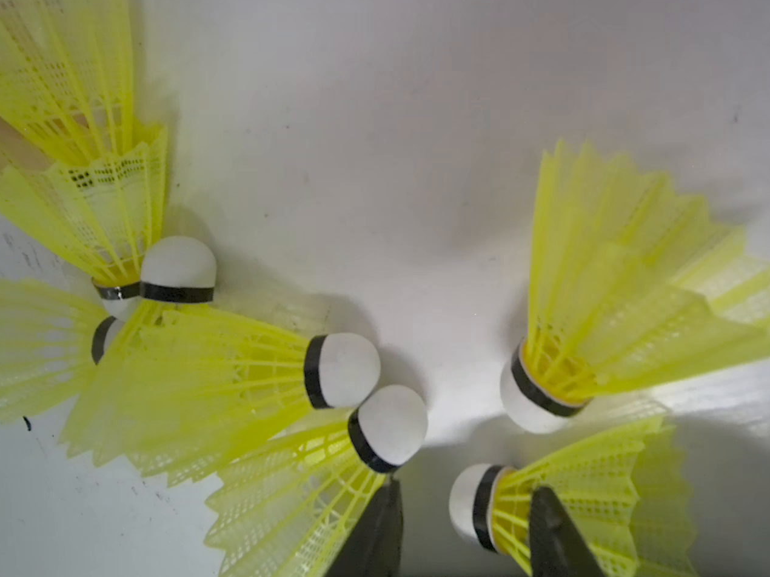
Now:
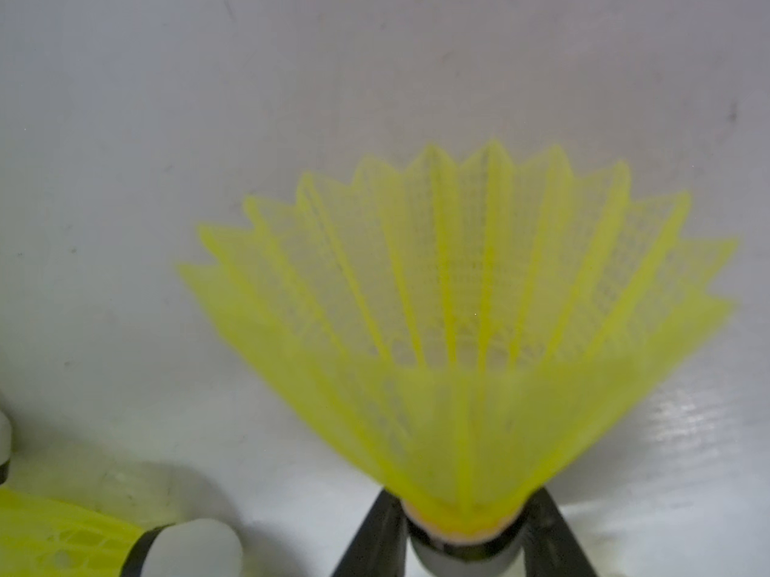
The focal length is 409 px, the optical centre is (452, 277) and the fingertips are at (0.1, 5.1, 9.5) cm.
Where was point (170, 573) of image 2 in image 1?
[341, 353]
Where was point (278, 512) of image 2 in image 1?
[406, 338]
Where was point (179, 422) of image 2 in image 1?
[344, 260]
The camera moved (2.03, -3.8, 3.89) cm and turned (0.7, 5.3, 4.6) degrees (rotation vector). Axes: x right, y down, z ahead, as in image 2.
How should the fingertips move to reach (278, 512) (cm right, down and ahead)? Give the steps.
Same point in image 1: (406, 338)
Lens distortion: small
Without the rotation = (406, 338) rotated by (-0.7, -5.3, -4.6) degrees = (372, 349)
Shift in y = 349 - 512 = -163 px
Pixels from centre = 349 - 277 = 72 px
Depth = (focal length · move down - pixels from centre · move ahead) / shift = (409 · (-3.8) - 72 · 3.89) / (-163) = (-1554.2 - 280.08) / (-163) = -1834.28 / (-163) = 11.3 cm
Right of the camera ≈ -4.8 cm
Down from the camera ≈ 6.1 cm
Offset = (right, down, depth) - fingertips = (-4.8, 6.1, 11.3) - (0.1, 5.1, 9.5) = (-4.9, 1.0, 1.8) cm
Between the fingers? maybe
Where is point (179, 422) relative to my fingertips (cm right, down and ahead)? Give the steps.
Same point in image 1: (344, 260)
Lens distortion: small
Without the rotation = (344, 260) rotated by (-0.7, -5.3, -4.6) degrees = (302, 275)
Shift in y = 275 - 422 = -147 px
Pixels from centre = 275 - 277 = -2 px
Depth = (focal length · move down - pixels from centre · move ahead) / shift = (409 · (-3.8) - (-2) · 3.89) / (-147) = (-1554.2 - (-7.78)) / (-147) = -1546.42 / (-147) = 10.5 cm
Right of the camera ≈ -7.0 cm
Down from the camera ≈ 3.5 cm
Offset = (right, down, depth) - fingertips = (-7.0, 3.5, 10.5) - (0.1, 5.1, 9.5) = (-7.1, -1.6, 1.0) cm
Between the fingers? no
